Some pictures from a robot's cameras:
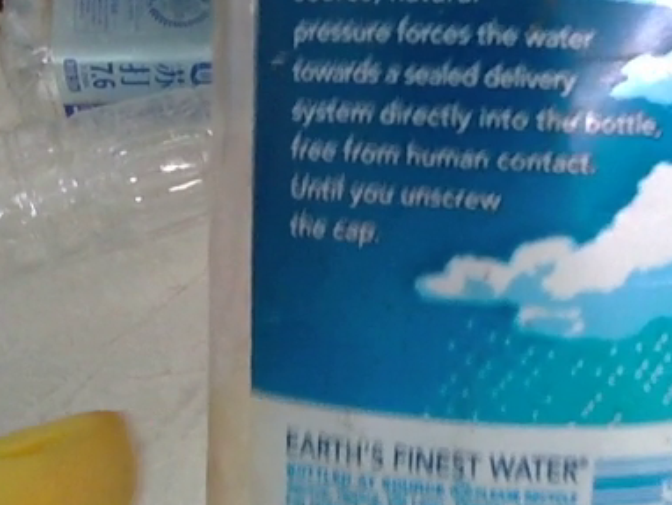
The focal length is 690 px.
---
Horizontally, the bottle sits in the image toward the right.
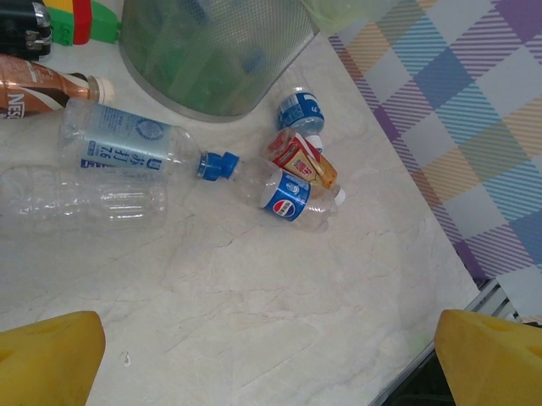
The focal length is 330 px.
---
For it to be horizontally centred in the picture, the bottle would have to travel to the right.
